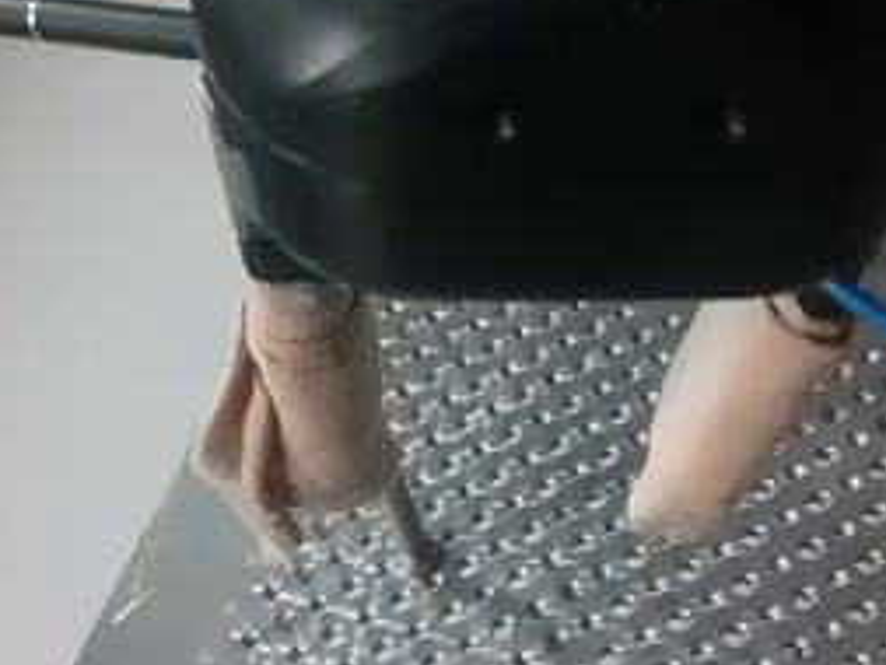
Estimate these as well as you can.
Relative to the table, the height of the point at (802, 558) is 0 centimetres.
